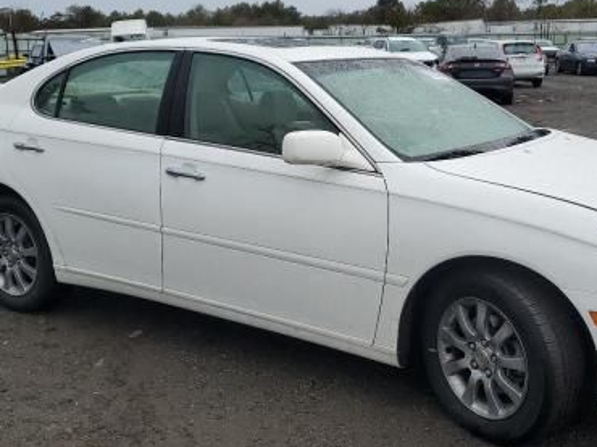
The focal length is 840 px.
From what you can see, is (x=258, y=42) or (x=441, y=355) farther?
(x=258, y=42)

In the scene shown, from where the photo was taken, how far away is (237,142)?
4058mm

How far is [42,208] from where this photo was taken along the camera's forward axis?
4778 millimetres

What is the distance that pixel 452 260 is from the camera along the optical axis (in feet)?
11.0

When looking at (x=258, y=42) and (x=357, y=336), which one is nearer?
(x=357, y=336)

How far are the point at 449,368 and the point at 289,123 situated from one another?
52.8 inches

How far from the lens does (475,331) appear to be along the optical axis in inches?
133

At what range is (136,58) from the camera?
463cm

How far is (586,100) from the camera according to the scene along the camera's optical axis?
2007cm

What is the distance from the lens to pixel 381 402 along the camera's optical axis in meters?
3.82

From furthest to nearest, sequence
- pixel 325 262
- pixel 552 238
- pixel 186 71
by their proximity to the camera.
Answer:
pixel 186 71, pixel 325 262, pixel 552 238

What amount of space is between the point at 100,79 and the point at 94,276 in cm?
109

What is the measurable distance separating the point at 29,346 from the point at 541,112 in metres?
14.5

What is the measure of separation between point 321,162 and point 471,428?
4.12 feet

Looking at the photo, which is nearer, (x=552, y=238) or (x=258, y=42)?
(x=552, y=238)

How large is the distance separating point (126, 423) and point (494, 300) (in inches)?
66.2

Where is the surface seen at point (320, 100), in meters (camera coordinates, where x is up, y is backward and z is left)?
(0.56, -3.84, -0.10)

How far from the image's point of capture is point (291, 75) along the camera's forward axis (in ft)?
13.1

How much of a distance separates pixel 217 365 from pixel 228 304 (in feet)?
1.32

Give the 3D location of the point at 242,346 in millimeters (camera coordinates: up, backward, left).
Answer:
(-651, -4539, 292)

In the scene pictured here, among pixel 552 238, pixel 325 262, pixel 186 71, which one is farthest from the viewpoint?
pixel 186 71

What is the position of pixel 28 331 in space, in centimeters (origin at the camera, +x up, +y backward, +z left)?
(-60, -485, 150)

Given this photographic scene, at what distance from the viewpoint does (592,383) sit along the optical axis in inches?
128
